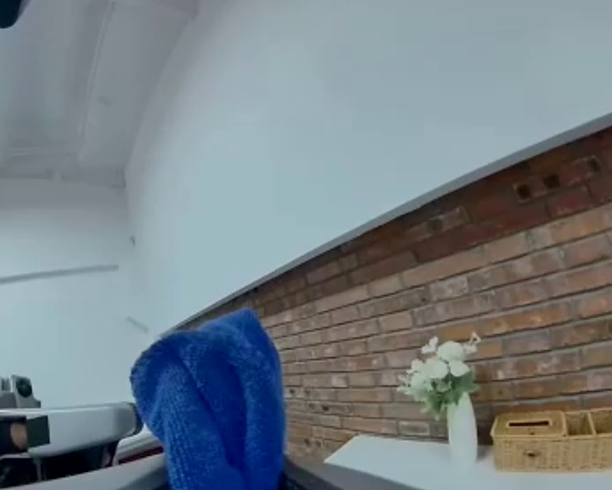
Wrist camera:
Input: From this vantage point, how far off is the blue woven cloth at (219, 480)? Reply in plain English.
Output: The depth is 5.9cm.
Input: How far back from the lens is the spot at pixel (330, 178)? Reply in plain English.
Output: Looks like 83.0cm.
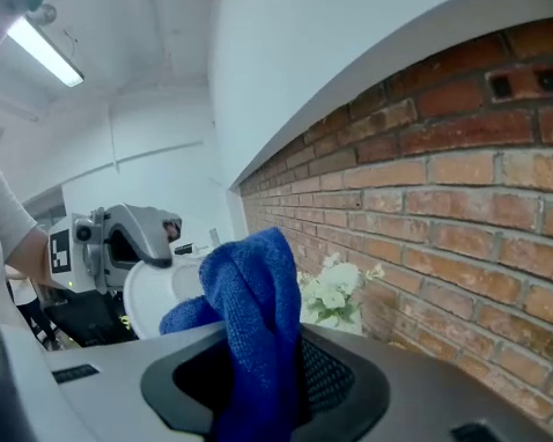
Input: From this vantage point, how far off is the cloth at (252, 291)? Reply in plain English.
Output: The depth is 8.8cm.
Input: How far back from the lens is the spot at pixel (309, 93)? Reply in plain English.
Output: Looks like 30.9cm.
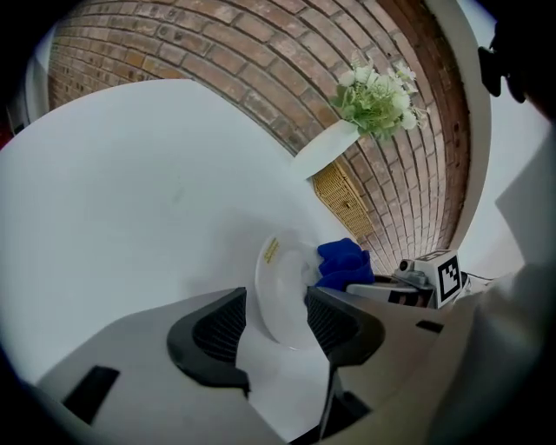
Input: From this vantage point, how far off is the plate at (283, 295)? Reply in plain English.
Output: The depth is 15.1cm.
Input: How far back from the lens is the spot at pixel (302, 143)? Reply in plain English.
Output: Looks like 37.4cm.
